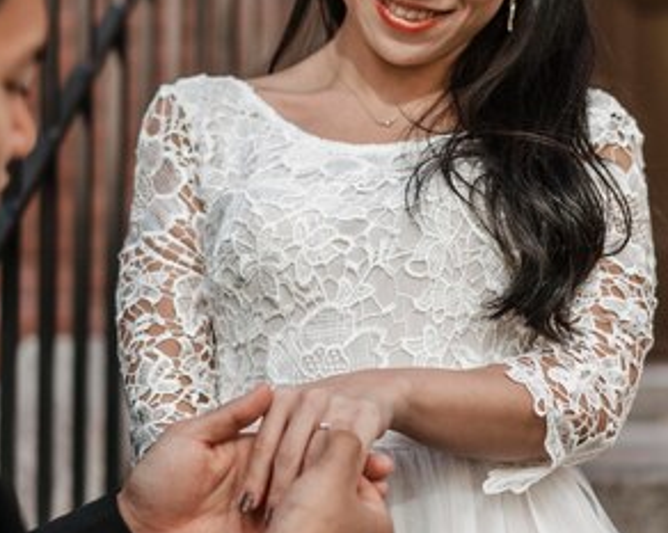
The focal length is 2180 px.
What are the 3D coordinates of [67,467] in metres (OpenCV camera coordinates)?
(-0.58, 0.44, 4.70)

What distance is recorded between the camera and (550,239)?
8.17 ft

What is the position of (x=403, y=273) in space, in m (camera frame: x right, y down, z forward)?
(0.08, 0.01, 2.55)

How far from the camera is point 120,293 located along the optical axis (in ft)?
8.23

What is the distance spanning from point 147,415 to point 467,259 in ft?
1.41

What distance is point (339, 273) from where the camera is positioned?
100 inches

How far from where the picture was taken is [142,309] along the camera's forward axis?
2474 mm

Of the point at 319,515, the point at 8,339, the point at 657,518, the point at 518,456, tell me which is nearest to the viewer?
the point at 319,515

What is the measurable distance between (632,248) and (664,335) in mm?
3391

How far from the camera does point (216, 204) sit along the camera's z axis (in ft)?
8.48

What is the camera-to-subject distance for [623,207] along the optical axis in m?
2.53

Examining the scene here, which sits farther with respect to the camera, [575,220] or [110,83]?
[110,83]

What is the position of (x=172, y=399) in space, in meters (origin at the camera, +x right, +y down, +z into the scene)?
(-0.18, 0.15, 2.41)

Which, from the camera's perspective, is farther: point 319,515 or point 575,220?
point 575,220

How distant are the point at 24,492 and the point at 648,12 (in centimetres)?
231

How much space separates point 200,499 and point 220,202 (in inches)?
22.4

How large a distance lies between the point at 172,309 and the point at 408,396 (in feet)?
1.13

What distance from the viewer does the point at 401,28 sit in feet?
8.56

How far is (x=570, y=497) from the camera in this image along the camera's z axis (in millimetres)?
2591

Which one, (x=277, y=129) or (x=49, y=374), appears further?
(x=49, y=374)

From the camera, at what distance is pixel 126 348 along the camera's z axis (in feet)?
8.09

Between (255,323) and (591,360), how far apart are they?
0.41 metres

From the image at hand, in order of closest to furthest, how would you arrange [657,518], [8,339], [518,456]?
[518,456], [8,339], [657,518]
